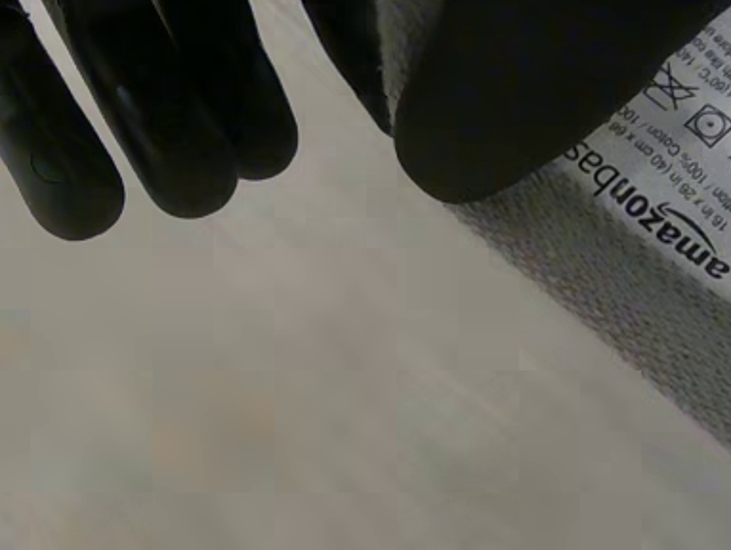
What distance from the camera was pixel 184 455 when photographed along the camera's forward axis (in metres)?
0.524

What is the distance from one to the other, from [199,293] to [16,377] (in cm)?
14.8

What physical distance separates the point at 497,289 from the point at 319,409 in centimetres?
15.2

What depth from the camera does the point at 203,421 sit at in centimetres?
52.8

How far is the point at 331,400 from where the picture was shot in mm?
535

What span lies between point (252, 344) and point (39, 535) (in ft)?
0.656

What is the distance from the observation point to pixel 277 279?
21.47 inches

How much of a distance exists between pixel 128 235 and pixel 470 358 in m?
0.264

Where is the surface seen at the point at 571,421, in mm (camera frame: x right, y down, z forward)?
(139, 99, 540)

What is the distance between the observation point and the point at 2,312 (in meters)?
0.533

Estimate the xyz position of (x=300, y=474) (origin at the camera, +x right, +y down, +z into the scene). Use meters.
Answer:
(-0.046, 0.137, 0.526)

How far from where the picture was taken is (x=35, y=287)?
53.7 cm

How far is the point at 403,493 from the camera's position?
527 millimetres

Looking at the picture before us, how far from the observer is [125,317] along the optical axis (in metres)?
0.536

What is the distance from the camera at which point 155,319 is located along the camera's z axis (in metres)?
0.537

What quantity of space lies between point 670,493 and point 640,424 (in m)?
0.047

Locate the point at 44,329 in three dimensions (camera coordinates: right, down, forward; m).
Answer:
(-0.236, 0.041, 0.533)

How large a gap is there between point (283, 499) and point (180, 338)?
133 mm
